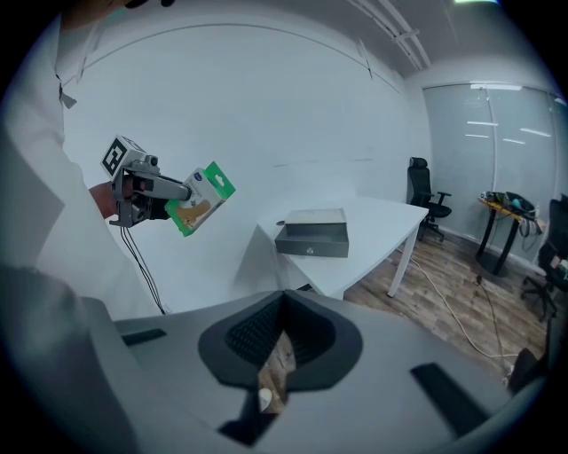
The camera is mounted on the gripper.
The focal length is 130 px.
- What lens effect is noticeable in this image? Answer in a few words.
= Fisheye distortion with dark corners
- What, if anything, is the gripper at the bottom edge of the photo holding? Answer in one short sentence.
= It isn't holding anything.
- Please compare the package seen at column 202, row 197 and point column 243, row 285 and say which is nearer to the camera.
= package seen at column 202, row 197
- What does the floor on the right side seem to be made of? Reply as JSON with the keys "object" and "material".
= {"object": "floor", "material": "wood or wood-look planks"}
